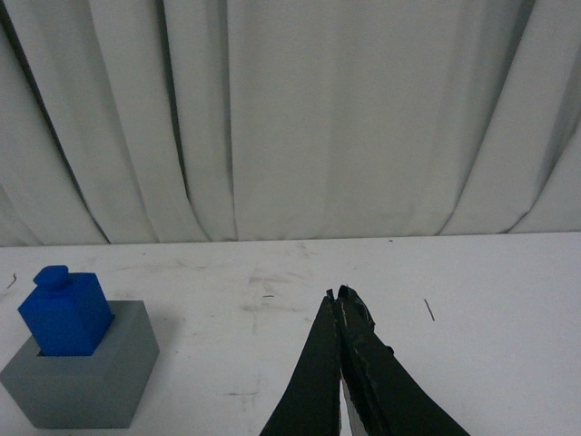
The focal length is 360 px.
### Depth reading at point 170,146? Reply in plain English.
The range from the camera to point 170,146 is 46.4 centimeters.

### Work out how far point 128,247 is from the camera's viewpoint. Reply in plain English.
Point 128,247 is at a depth of 58.5 centimeters.

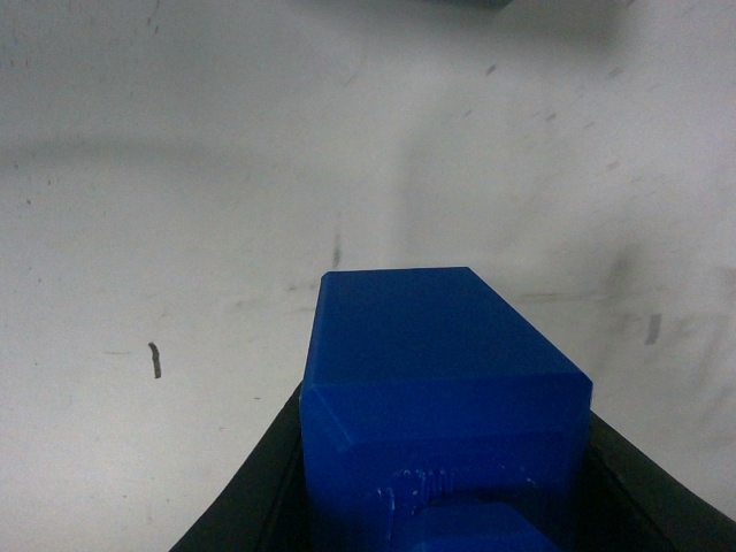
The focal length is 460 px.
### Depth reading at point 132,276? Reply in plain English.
The range from the camera to point 132,276 is 17.4 centimeters.

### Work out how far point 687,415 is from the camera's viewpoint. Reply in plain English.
Point 687,415 is at a depth of 21.7 centimeters.

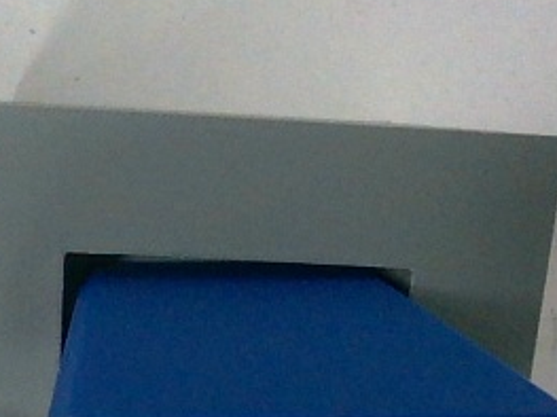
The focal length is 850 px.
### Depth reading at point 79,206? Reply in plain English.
The range from the camera to point 79,206 is 11.6 centimeters.

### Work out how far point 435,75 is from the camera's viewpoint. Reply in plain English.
Point 435,75 is at a depth of 20.3 centimeters.

